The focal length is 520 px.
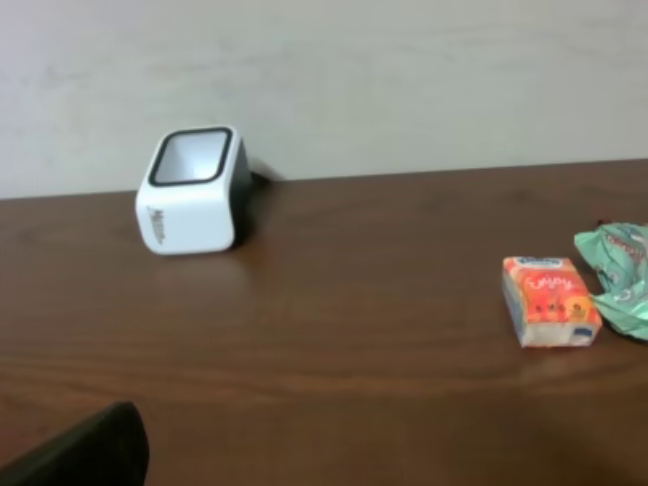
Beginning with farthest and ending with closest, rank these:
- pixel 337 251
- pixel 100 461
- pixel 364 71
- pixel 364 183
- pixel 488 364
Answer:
pixel 364 183 → pixel 364 71 → pixel 337 251 → pixel 488 364 → pixel 100 461

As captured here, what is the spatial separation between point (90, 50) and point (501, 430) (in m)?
0.566

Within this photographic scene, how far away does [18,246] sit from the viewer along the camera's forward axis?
0.593m

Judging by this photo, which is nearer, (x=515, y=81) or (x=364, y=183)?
(x=515, y=81)

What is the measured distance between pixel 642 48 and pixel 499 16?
154 millimetres

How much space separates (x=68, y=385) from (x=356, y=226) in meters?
0.275

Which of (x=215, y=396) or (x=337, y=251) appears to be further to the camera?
(x=337, y=251)

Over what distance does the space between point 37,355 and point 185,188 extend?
175mm

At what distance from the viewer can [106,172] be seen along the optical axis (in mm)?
676

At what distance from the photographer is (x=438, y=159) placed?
0.597 metres

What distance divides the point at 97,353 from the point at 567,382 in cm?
33.4

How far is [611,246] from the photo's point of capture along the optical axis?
35.7 centimetres

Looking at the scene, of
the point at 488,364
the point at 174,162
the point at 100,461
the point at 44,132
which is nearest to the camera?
the point at 100,461

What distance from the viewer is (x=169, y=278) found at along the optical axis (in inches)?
19.24

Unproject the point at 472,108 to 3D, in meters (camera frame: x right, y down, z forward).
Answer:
(0.165, -0.149, 0.561)

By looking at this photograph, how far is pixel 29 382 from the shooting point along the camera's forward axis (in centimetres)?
39.4

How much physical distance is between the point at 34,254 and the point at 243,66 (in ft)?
0.949

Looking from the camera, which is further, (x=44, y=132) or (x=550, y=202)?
(x=44, y=132)

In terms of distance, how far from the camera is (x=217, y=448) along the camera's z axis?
312 millimetres

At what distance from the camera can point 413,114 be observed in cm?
57.5

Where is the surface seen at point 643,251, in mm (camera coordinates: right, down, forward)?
(224, 5, 338)

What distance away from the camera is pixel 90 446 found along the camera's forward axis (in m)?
0.083

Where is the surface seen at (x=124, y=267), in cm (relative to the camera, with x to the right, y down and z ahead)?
(-18.5, 2.3, 51.9)
